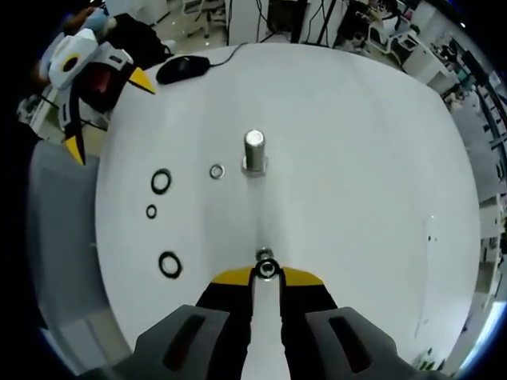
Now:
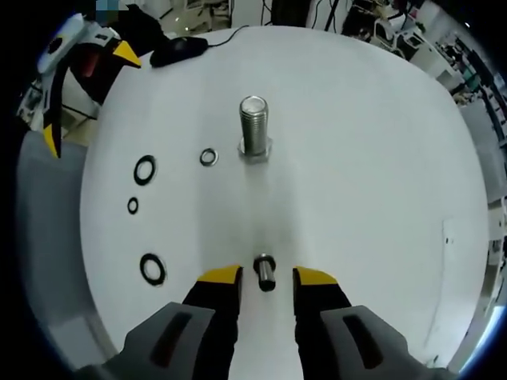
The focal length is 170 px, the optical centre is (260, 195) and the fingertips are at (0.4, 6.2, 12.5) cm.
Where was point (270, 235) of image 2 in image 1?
[268, 239]
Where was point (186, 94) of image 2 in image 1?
[193, 113]
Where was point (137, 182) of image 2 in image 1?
[154, 191]
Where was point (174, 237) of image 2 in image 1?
[189, 237]
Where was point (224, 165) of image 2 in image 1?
[229, 178]
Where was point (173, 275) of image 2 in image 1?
[187, 268]
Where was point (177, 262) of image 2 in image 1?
[192, 257]
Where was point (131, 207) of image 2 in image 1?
[150, 213]
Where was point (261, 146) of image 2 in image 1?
[260, 164]
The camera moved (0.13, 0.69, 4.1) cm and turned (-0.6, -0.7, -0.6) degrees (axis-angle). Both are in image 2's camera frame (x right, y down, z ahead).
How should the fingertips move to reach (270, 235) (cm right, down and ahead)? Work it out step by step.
In image 1: (268, 239)
Lens distortion: small
Without the rotation = (268, 239) rotated by (0.6, 0.7, 0.6) degrees = (270, 237)
Parallax in y = 237 - 235 = 2 px, too small to triangulate
Depth by eye ≈ 14.9 cm
Right of the camera = (x - centre x) * depth / focal length = (270 - 260) * 14.9 / 170 = 0.9 cm
Down from the camera = (y - centre y) * depth / focal length = (235 - 195) * 14.9 / 170 = 3.5 cm
From the fingertips = (right, down, depth) - fingertips = (0.9, 3.5, 14.9) - (0.4, 6.2, 12.5) = (0.5, -2.7, 2.4) cm
Between the fingers? no
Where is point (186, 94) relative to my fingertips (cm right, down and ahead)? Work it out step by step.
In image 1: (193, 113)
Lens distortion: too large to triangulate
Depth by eye ≈ 18.0 cm
Right of the camera ≈ -9.7 cm
Down from the camera ≈ -13.3 cm
From the fingertips = (right, down, depth) - fingertips = (-9.7, -13.3, 18.0) - (0.4, 6.2, 12.5) = (-10.1, -19.5, 5.5) cm
Between the fingers? no
